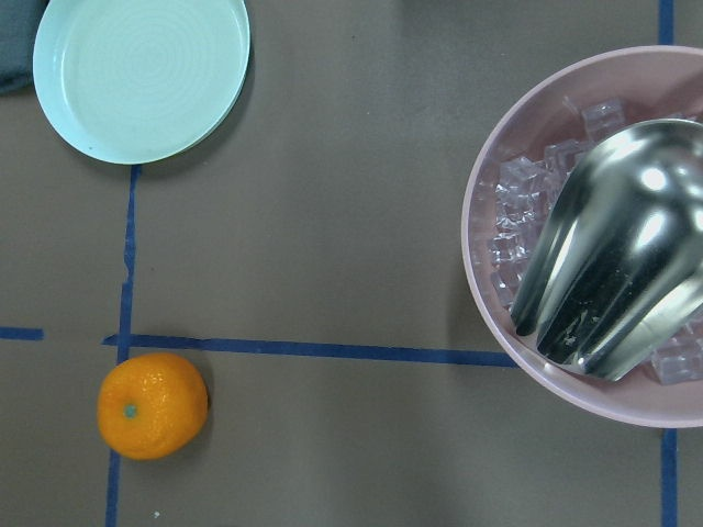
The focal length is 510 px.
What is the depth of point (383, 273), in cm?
38.0
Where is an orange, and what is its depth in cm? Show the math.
Position in the image: (152, 400)
Edges: (152, 354), (152, 458)
Apparent span = 458 - 354 = 104 px
Actual span ≈ 7.1 cm
Distance = focal length × actual span / apparent span = 510 × 7.1 / 104 = 34.8 cm
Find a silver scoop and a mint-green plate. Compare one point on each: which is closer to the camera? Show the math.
Silver scoop: at (611, 286), depth ≈ 28.3 cm
Mint-green plate: at (137, 77), depth ≈ 42.0 cm
Comparison: 28.3 < 42.0
Answer: silver scoop
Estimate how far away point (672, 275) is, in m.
0.275
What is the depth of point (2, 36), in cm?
42.1
